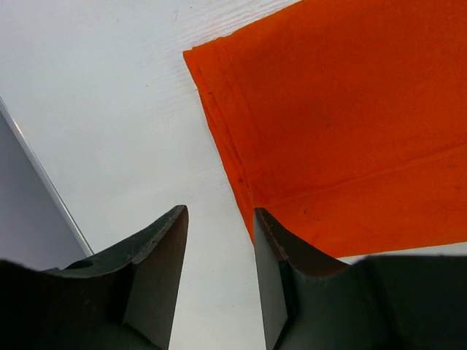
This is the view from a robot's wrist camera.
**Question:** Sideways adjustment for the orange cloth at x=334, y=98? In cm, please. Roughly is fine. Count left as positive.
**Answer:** -8

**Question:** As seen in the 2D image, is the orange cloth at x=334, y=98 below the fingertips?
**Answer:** no

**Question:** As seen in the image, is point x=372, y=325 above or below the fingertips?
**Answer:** below

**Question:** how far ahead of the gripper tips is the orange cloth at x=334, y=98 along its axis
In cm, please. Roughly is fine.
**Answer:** 9

